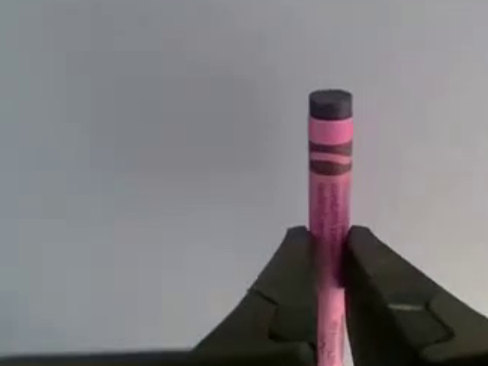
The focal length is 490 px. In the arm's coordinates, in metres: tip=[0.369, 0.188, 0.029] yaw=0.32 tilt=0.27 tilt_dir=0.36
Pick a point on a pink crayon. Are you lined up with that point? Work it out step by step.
Pink crayon: pixel (328, 192)
Going straight down, the gripper lands at: (287, 200)
Offset right in the picture ≈ -0.004 m
Offset up in the picture ≈ 0.018 m
Picture right, in the arm's axes = (cos(yaw), sin(yaw)) = (cos(0.32), sin(0.32)) = (0.949, 0.315)
Picture up, in the arm's axes = (-sin(yaw), cos(yaw)) = (-0.315, 0.949)
Move = offset right × picture right + offset up × picture up = -0.004 × (0.949, 0.315) + 0.018 × (-0.315, 0.949) = (-0.009, 0.016) m
New position = tip + move = (0.369, 0.188) + (-0.009, 0.016) = (0.360, 0.204) m
Distance to move = √((-0.009)² + 0.016²) = 0.018 m
Lined up (within 0.02 m)? 0.018 < 0.02, so yes
